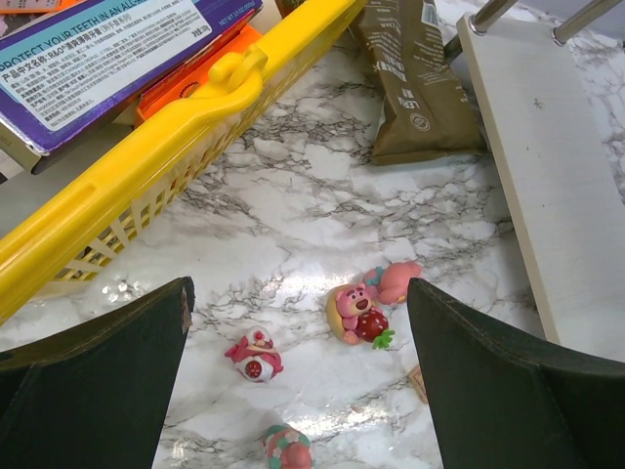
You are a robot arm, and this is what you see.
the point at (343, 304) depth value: 37.8 cm
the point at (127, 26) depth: 20.3 cm
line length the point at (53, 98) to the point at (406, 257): 37.0 cm
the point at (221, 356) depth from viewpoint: 35.4 cm
